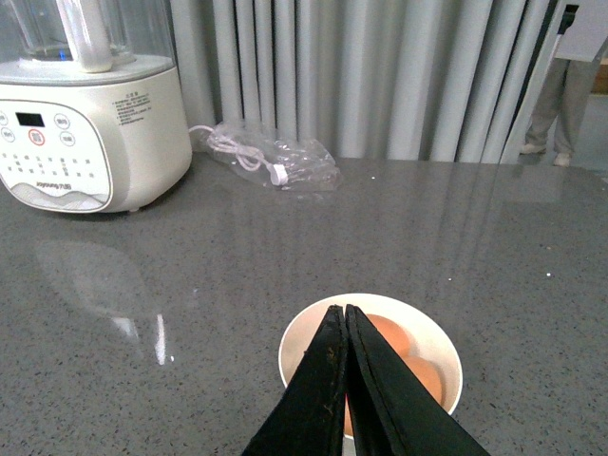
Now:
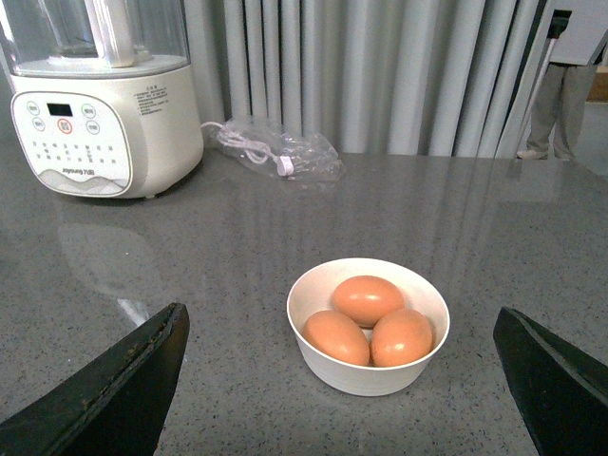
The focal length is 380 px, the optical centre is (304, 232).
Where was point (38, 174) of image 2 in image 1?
[10, 187]
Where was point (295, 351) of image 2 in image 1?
hidden
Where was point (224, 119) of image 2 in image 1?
[215, 121]
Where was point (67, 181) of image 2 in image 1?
[42, 196]
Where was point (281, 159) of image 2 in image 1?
[275, 167]
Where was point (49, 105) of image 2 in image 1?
[19, 115]
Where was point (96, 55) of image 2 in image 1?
[70, 58]
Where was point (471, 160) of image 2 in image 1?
[475, 166]
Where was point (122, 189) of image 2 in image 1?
[102, 204]
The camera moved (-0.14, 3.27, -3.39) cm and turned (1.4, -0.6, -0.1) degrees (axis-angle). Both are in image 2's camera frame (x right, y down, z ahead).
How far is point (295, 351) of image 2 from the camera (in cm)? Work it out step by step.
In image 1: hidden, so can't triangulate
Estimated depth ~ 30.0 cm
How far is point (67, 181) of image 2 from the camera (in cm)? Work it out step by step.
In image 1: (42, 196)
Lens distortion: small
Corrected for the turn = (42, 196) rotated by (-1.4, 0.6, 0.1) degrees = (48, 205)
Disparity in y = 205 - 181 = 24 px
Pixels from centre = 205 - 232 = -27 px
Depth = (focal length * move down - pixels from centre * move ahead) / disparity = (380 * 3.27 - (-27) * (-3.39)) / 24 = (1242.6 - 91.53) / 24 = 1151.07 / 24 = 48.0 cm
